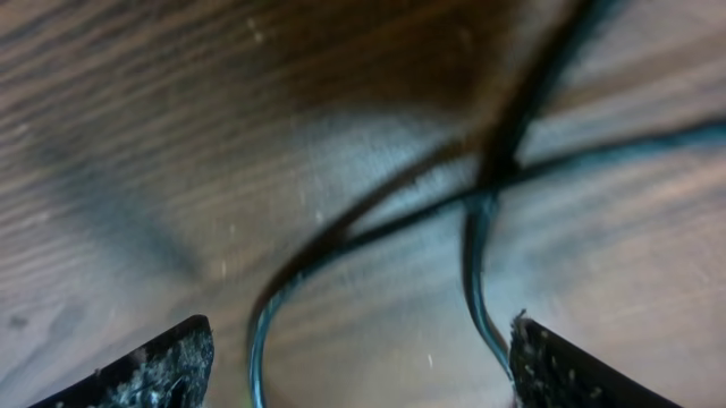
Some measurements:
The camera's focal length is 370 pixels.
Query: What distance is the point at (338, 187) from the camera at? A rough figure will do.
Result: 8 cm
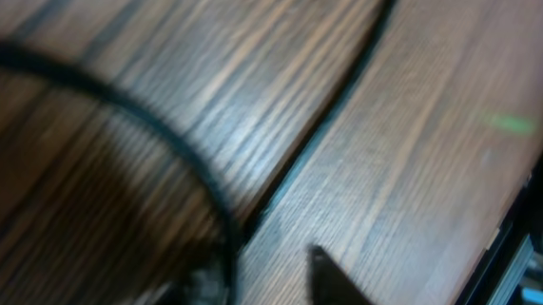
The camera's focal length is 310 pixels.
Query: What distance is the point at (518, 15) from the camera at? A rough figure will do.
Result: 17 cm
